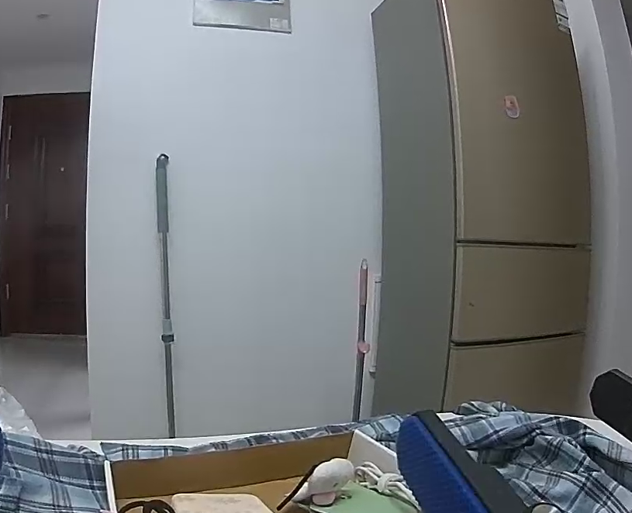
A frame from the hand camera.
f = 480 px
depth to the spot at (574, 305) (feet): 4.2
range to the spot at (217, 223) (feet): 4.7
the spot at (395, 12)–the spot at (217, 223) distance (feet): 2.9
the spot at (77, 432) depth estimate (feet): 6.5
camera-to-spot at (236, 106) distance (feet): 4.7
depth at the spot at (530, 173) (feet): 3.9
